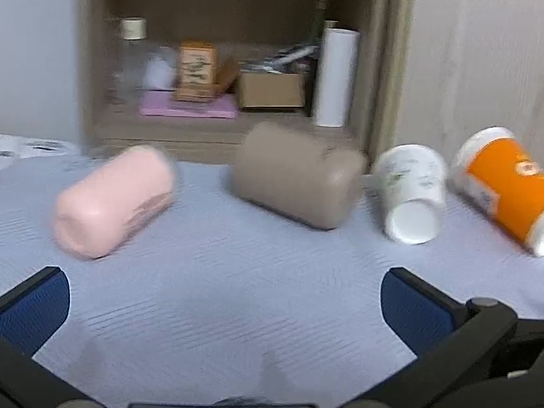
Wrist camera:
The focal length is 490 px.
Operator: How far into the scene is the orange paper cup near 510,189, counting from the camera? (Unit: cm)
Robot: 42 cm
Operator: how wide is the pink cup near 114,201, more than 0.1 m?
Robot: no
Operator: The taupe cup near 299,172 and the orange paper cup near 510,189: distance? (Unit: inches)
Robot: 9 in
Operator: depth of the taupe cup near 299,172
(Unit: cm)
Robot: 42 cm
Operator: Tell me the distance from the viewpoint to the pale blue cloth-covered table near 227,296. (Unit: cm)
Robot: 35 cm
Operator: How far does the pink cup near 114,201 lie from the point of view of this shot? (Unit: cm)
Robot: 37 cm
